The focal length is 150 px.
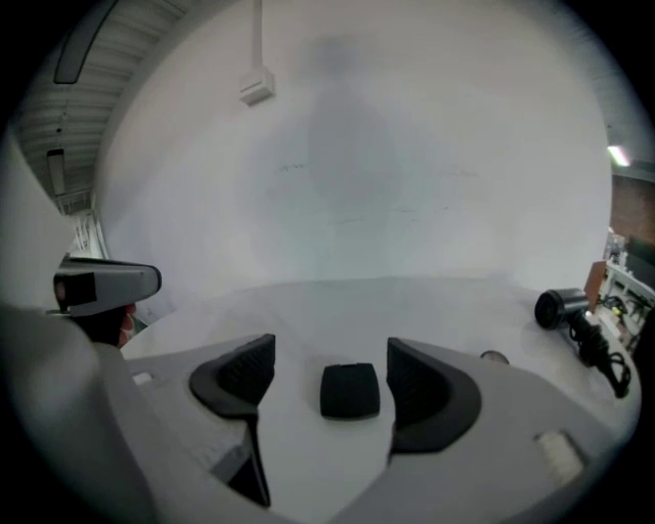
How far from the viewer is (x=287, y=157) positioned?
0.34m

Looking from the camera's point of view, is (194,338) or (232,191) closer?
(194,338)

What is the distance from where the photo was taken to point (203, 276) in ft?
1.79

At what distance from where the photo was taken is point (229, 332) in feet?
0.92

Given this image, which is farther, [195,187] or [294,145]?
[195,187]

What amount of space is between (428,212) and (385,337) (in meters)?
0.30

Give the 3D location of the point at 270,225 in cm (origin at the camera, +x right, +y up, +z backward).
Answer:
(-16.3, 10.1, -41.0)

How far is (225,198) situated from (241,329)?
382 millimetres

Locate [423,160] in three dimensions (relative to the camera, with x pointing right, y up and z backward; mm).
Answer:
(218, 236, -286)

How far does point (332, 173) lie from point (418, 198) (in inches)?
8.37

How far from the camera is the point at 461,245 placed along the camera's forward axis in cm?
33.4

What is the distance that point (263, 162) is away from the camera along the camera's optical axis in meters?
0.35

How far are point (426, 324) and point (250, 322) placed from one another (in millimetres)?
353

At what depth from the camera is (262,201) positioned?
0.39 m

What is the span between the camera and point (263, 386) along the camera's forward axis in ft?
0.21

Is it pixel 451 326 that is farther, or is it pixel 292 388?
pixel 451 326

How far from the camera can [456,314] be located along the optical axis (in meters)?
0.23
